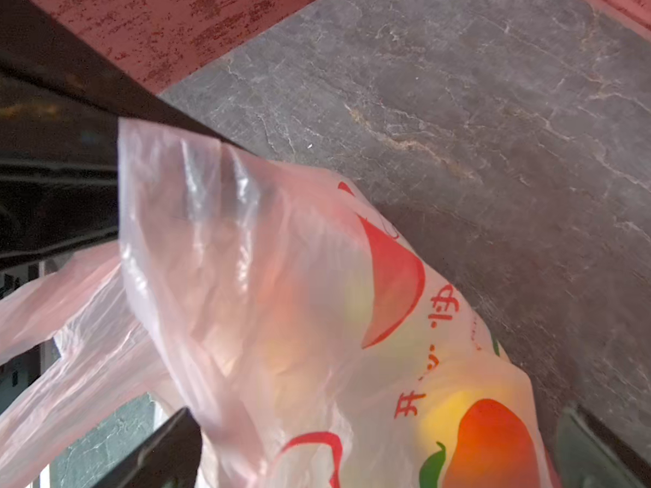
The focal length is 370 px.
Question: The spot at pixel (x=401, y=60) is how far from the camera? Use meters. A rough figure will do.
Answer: 0.44

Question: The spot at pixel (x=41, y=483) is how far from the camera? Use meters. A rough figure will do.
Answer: 0.38

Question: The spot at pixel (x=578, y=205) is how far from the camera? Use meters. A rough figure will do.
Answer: 0.30

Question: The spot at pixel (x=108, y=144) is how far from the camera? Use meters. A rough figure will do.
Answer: 0.08

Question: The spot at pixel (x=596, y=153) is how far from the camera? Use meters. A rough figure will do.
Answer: 0.32

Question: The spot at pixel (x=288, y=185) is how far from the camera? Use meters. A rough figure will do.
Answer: 0.10

